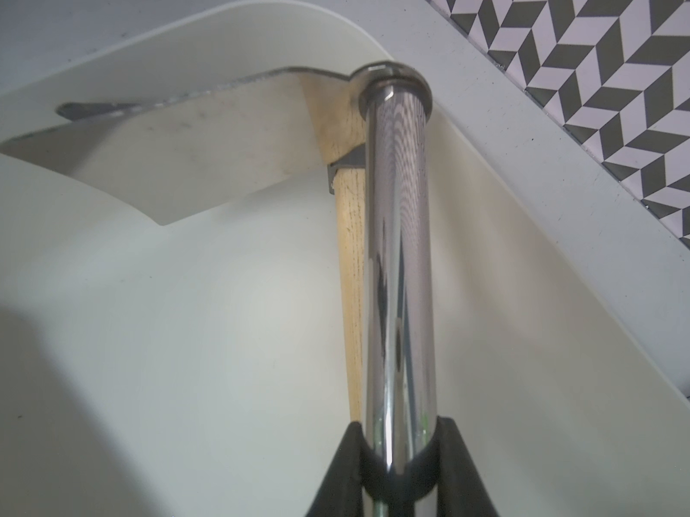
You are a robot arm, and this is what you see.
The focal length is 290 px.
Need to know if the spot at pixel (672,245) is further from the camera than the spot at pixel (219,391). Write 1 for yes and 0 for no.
1
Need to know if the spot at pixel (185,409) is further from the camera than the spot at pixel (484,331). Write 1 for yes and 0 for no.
0
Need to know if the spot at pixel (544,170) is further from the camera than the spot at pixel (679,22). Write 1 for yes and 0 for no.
1
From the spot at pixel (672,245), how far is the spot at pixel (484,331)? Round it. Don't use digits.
Twenty-three centimetres
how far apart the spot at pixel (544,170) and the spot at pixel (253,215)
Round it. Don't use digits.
Twenty-six centimetres
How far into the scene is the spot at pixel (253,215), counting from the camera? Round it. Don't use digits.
Nineteen centimetres
